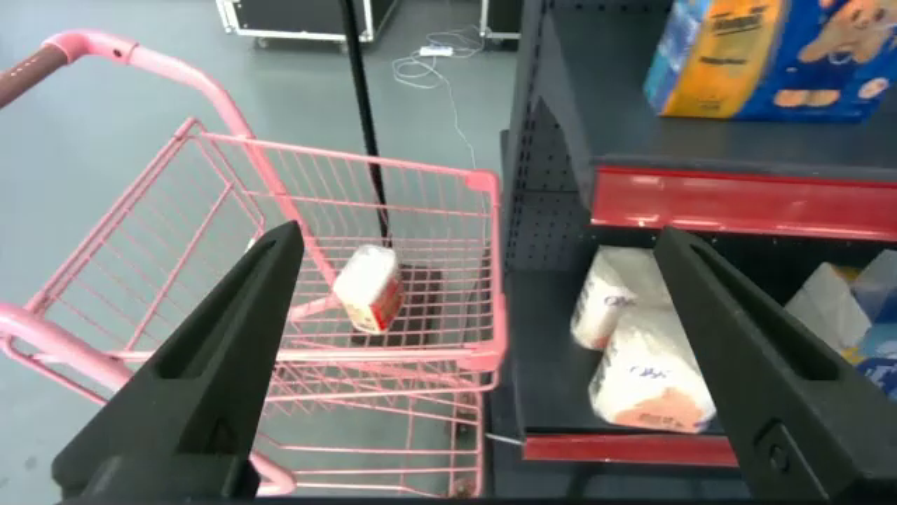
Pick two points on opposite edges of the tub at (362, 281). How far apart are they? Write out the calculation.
Real size ≈ 9.2 cm
Opposite edges: (342, 268), (400, 305)
Size in pixels = √((400 - 342)² + (305 - 268)²) = 69 px
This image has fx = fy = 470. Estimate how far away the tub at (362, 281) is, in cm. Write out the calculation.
Depth = focal length · real size / size in pixels = 470 · 9.2 / 69 = 62.7 cm
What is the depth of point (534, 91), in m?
0.567
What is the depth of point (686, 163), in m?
0.304
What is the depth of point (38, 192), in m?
1.697
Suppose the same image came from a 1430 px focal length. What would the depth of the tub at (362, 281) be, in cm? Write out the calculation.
Depth = focal length · real size / size in pixels = 1430 · 9.2 / 69 = 190.7 cm
